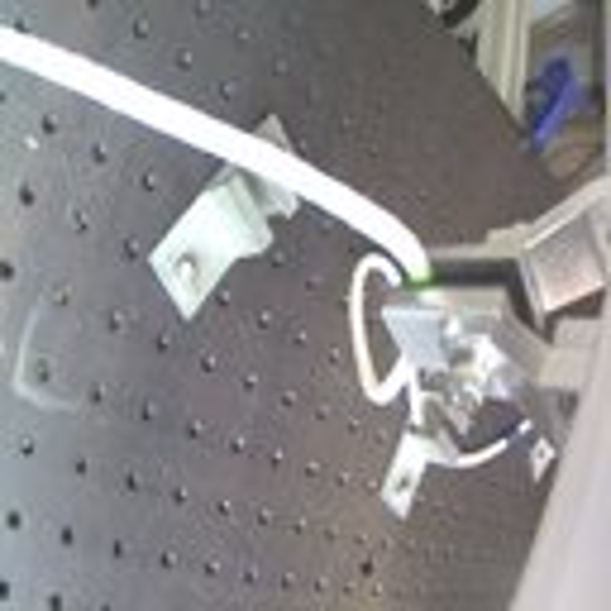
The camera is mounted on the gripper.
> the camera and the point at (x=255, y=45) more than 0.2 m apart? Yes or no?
Yes
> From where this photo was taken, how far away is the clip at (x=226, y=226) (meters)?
0.23 m
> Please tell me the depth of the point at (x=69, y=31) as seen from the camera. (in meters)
0.19 m
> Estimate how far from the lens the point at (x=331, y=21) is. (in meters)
0.28 m
